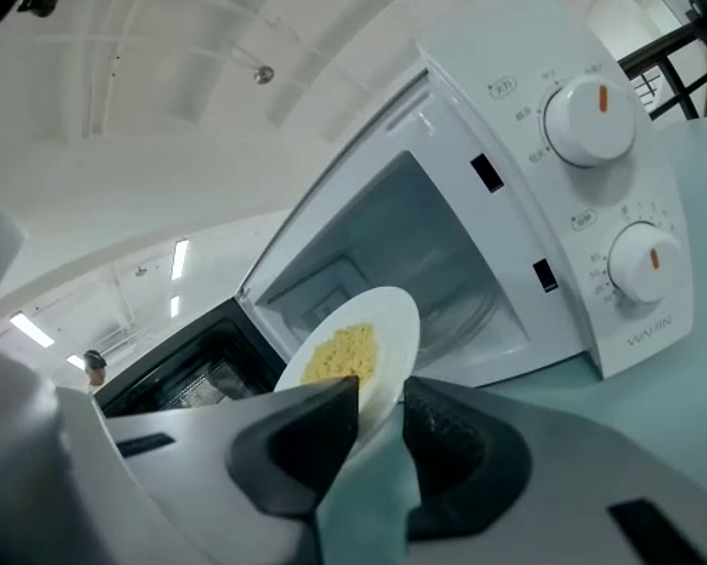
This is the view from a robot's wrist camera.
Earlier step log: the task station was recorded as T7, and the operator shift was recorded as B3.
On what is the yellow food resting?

The yellow food is resting on a white plate.

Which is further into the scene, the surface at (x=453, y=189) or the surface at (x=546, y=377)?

The surface at (x=546, y=377).

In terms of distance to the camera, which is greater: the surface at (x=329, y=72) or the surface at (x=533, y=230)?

The surface at (x=329, y=72).

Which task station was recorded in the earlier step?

The task station was recorded as T7.

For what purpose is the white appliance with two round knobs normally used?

It is normally used for heating or cooking food.

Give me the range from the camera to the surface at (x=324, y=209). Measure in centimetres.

About 17.7 cm.

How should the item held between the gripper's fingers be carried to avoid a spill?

It should be kept level and moved slowly so that the yellow food does not slide off.

